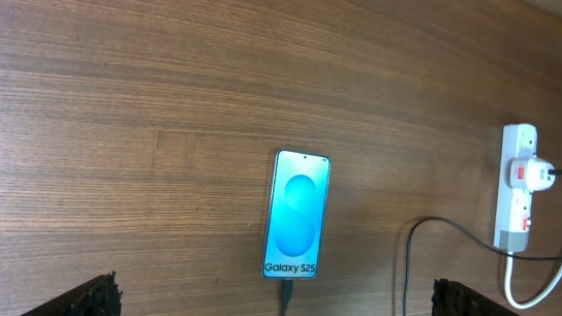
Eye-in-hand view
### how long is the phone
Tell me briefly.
About 145mm, I think.

